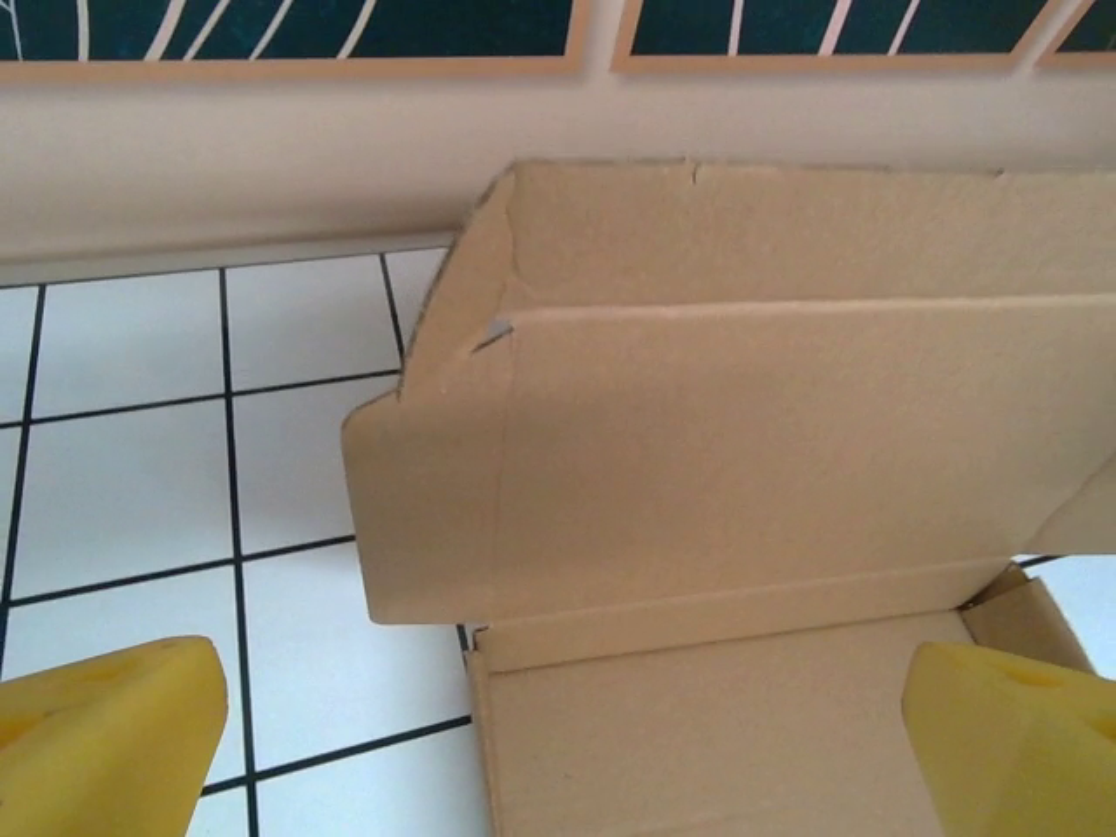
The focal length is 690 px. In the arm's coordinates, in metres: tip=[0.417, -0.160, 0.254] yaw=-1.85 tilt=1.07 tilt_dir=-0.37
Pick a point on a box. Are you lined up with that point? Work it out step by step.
Box: at (750, 436)
Going straight down, the gripper lands at: (467, 823)
Offset right in the picture ~ 0.075 m
Offset up in the picture ~ 0.097 m
Picture right, in the arm's axes = (cos(yaw), sin(yaw)) = (cos(-1.85), sin(-1.85)) = (-0.276, -0.961)
Picture up, in the arm's axes = (-sin(yaw), cos(yaw)) = (0.961, -0.276)
Move = offset right * picture right + offset up * picture up = 0.075 * (-0.276, -0.961) + 0.097 * (0.961, -0.276) = (0.073, -0.099) m
Goal = tip + move = (0.417, -0.160) + (0.073, -0.099) = (0.490, -0.259) m
Distance to move = sqrt(0.073**2 + (-0.099)**2) = 0.123 m
Lined up (within 0.02 m)? 0.123 >= 0.02, so no
